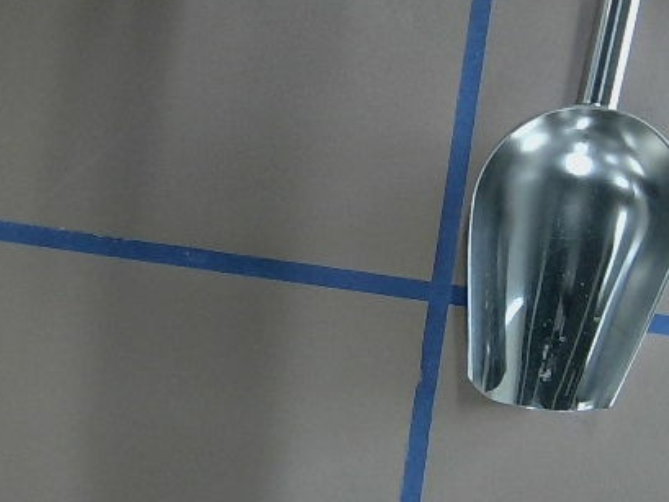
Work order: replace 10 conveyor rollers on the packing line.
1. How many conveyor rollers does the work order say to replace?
10 conveyor rollers
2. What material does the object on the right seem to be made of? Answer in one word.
Metal
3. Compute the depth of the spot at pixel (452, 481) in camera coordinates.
I'd estimate 37.9 cm.
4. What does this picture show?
A shiny metal scoop lies on a grayish-brown surface marked with crossing blue lines.
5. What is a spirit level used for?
It is used to check whether a surface is perfectly horizontal or vertical.
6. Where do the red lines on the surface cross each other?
The lines are blue, not red, and they cross just left of the scoop.
